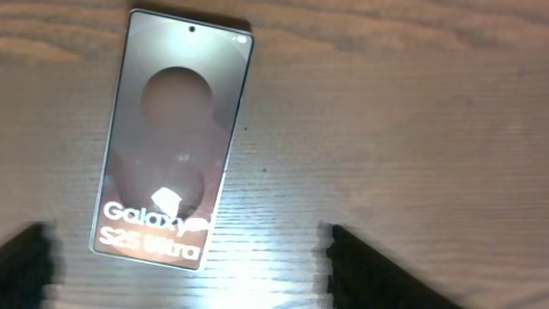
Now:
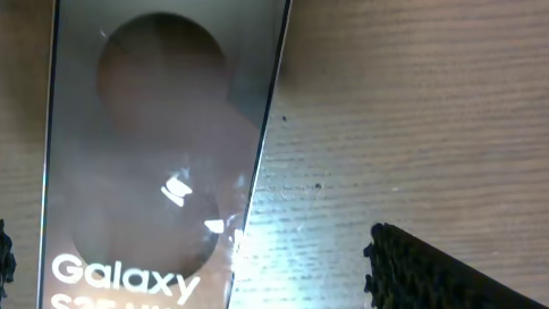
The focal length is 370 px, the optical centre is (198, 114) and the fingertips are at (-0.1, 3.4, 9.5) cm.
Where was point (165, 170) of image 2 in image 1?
[175, 155]
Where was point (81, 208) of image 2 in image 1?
[125, 174]
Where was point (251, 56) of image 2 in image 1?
[226, 92]
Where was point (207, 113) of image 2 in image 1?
[200, 123]
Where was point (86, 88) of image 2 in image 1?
[136, 105]
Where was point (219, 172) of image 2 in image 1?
[205, 158]
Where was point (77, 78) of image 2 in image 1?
[131, 100]
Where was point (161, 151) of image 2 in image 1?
[174, 144]
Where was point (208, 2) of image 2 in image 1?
[204, 62]
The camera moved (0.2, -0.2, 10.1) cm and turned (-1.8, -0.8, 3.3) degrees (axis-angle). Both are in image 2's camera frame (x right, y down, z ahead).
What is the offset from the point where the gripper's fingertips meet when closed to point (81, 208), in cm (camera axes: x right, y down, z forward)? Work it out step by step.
In image 1: (125, 174)
Lens distortion: small
With the camera's turn undone = (125, 174) rotated by (1.8, 0.8, -3.3) degrees = (134, 166)
Disparity in x = 134 - 81 = 53 px
Pixels from centre = 134 - 198 = -64 px
Depth = (focal length * move right - pixels from centre * move ahead) / disparity = (370 * 0.2 - (-64) * 10.1) / 53 = (74 - (-646.4)) / 53 = 720.4 / 53 = 13.6 cm
Right of the camera = (x - centre x) * depth / focal length = (81 - 198) * 13.6 / 370 = -4.3 cm
Down from the camera = (y - centre y) * depth / focal length = (208 - 114) * 13.6 / 370 = 3.5 cm
From the fingertips = (right, down, depth) - fingertips = (-4.3, 3.5, 13.6) - (-0.1, 3.4, 9.5) = (-4.2, 0.1, 4.1) cm
Between the fingers? no
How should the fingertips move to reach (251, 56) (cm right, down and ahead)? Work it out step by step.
In image 1: (226, 92)
Lens distortion: small, but the shift is too small to rely on once the turn is undone
Depth: about 12.3 cm
Right of the camera = (x - centre x) * depth / focal length = (251 - 198) * 12.3 / 370 = 1.8 cm
Down from the camera = (y - centre y) * depth / focal length = (56 - 114) * 12.3 / 370 = -1.9 cm
From the fingertips = (right, down, depth) - fingertips = (1.8, -1.9, 12.3) - (-0.1, 3.4, 9.5) = (1.9, -5.3, 2.8) cm
Between the fingers? no
